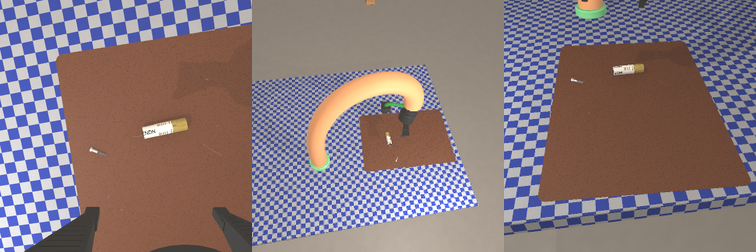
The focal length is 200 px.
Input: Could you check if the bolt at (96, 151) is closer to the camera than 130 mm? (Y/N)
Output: N.
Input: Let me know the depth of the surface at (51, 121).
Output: ~316 mm.
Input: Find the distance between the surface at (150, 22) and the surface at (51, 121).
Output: ~215 mm.
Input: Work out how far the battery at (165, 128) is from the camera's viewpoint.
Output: ~284 mm.
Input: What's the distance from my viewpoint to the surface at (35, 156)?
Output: ~323 mm.
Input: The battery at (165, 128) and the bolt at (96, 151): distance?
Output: ~112 mm.
